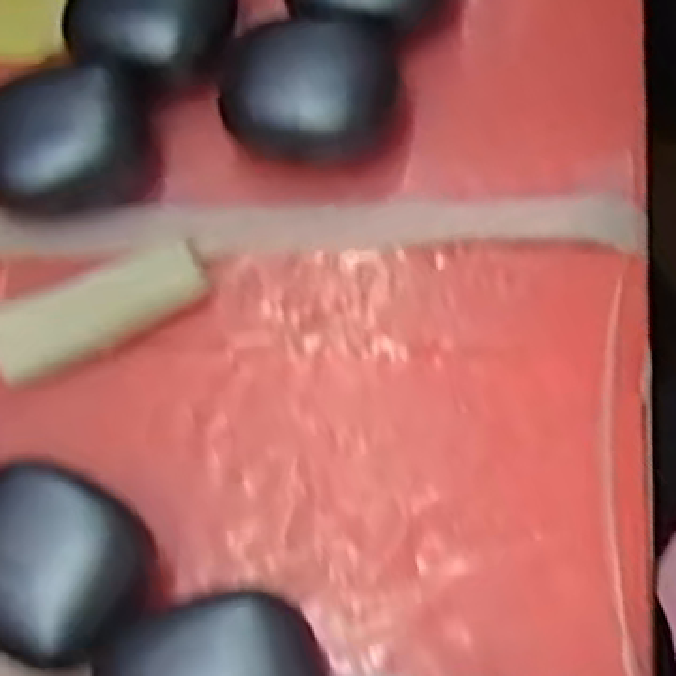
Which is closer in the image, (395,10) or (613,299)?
(613,299)

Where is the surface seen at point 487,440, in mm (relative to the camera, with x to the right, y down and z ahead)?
(43, 29, 341)

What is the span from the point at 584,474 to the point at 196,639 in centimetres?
11.7

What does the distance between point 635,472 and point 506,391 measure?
0.142 feet

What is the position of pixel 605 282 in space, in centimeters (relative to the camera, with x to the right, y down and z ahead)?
(8.1, -1.7, 36.3)

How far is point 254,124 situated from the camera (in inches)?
15.30

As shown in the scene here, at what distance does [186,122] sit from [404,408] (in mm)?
120

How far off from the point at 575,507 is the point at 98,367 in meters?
0.147

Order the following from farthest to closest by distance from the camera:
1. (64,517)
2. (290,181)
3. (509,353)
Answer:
(290,181) → (509,353) → (64,517)

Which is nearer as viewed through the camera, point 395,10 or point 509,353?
point 509,353

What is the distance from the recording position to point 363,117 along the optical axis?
0.384 m

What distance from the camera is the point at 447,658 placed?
12.39 inches

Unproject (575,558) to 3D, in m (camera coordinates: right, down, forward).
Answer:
(0.065, 0.060, 0.323)

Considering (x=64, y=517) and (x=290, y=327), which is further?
(x=290, y=327)

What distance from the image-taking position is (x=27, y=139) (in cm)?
37.7

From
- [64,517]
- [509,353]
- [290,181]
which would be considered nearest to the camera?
[64,517]

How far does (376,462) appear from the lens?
1.117 ft

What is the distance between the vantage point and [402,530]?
1.073ft

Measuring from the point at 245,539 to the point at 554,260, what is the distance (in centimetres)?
12.7

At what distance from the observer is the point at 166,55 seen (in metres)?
0.400

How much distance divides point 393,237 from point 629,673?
0.488 feet

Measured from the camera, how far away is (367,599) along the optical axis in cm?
32.1

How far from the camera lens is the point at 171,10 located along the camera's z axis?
1.331 ft
